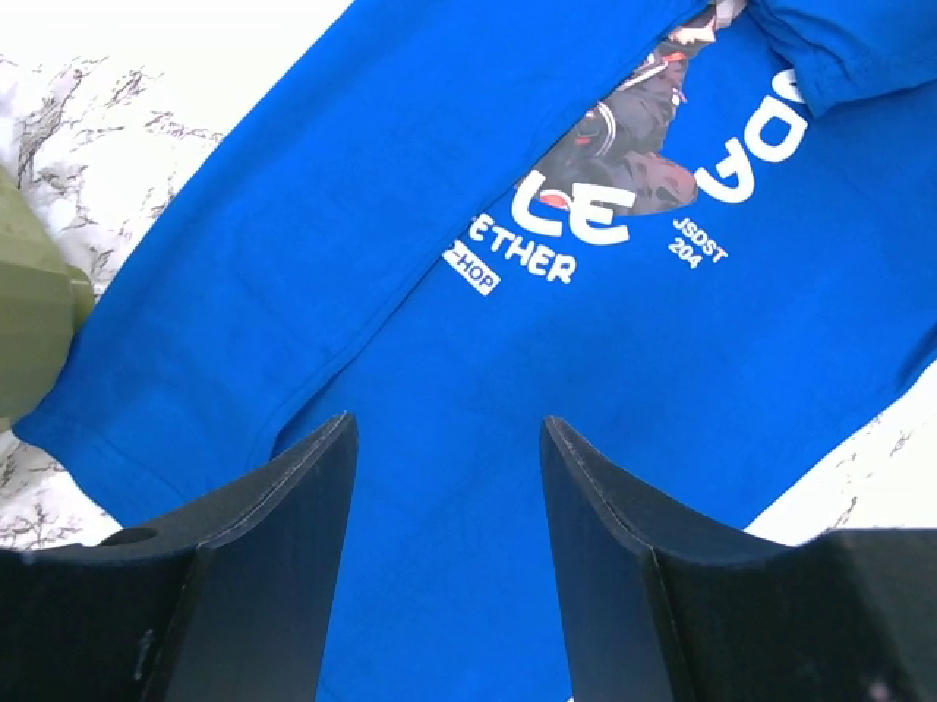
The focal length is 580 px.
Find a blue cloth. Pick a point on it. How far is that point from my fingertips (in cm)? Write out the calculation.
Where the fingertips would meet: at (447, 430), depth ~ 14.9 cm
Blue cloth: at (718, 332), depth ~ 29.2 cm
Forward = object depth - fingertip depth = 29.2 - 14.9 = 14.3 cm
Right of the fingertips ~ 13.2 cm
Down from the fingertips ~ -3.2 cm
Total distance = sqrt(forward**2 + right**2 + down**2) = sqrt(14.3**2 + 13.2**2 + (-3.2)**2) = 19.7 cm
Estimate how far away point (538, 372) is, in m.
0.297
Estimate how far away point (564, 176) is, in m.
0.294
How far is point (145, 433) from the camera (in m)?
0.308
